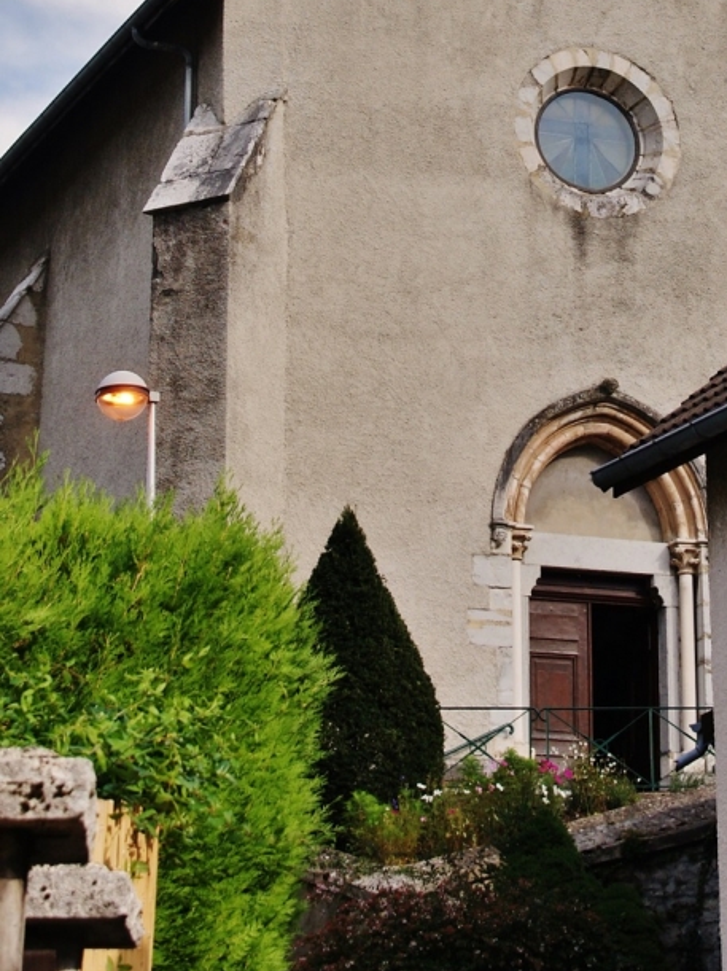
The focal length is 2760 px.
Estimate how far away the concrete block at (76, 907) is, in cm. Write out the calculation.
Endpoints: (24, 907), (141, 907)
True size ≈ 30.0 cm
Apparent size = 141 − 24 = 117 px
Depth = focal length × true size ÷ apparent size = 2760 × 30.0 ÷ 117 = 707.7 cm
